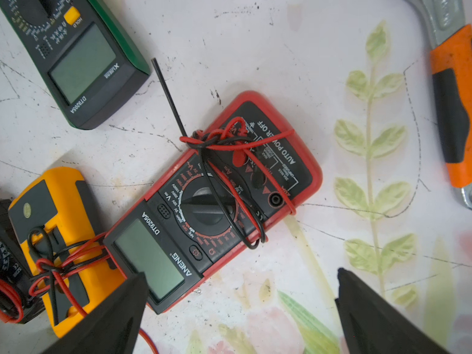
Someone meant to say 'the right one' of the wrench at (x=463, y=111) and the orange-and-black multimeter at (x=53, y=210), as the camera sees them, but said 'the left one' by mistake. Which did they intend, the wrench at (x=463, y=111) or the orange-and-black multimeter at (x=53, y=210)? The wrench
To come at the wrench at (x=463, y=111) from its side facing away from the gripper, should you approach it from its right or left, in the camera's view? Right
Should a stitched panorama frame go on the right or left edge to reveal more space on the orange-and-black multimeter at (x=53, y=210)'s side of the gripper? Left
